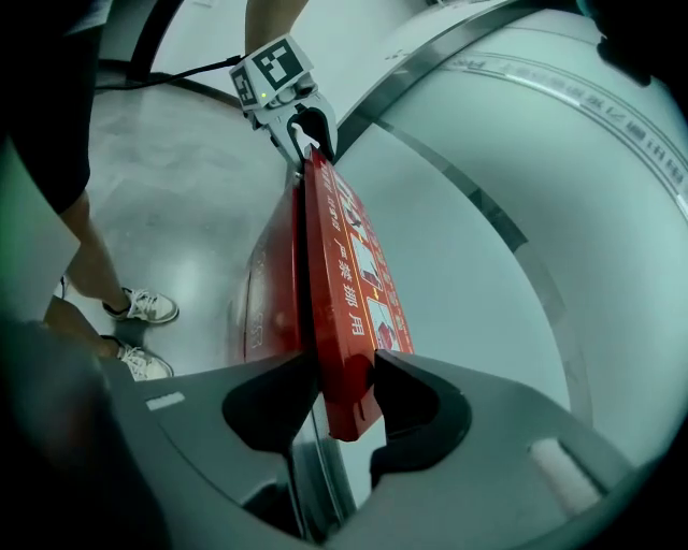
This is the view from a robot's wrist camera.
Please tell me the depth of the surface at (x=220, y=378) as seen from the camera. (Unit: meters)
About 0.043 meters
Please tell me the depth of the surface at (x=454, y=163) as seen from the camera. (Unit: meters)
About 0.350 meters
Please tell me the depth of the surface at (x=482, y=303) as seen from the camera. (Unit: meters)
About 0.264 meters
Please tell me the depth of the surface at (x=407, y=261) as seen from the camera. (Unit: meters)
About 0.411 meters
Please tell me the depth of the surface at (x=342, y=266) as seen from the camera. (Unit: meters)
About 0.121 meters
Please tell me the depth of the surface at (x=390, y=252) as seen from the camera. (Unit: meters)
About 0.457 meters
